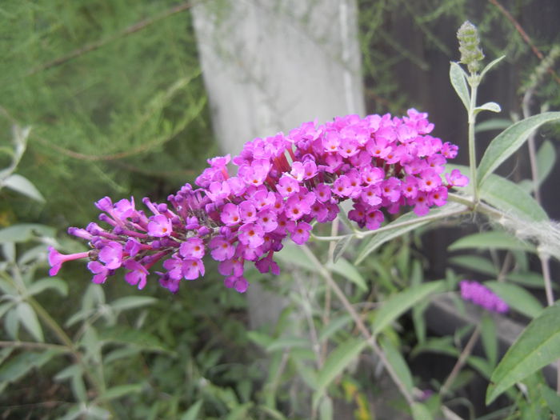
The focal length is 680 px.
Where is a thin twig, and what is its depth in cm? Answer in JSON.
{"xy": [359, 325], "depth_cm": 40.1}
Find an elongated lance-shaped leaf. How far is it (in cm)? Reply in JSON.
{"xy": [406, 226], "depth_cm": 28.2}
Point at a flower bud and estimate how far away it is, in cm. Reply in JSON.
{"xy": [470, 46], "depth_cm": 24.5}
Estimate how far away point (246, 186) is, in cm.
25.2
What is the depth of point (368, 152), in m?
0.260
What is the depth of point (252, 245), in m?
0.242
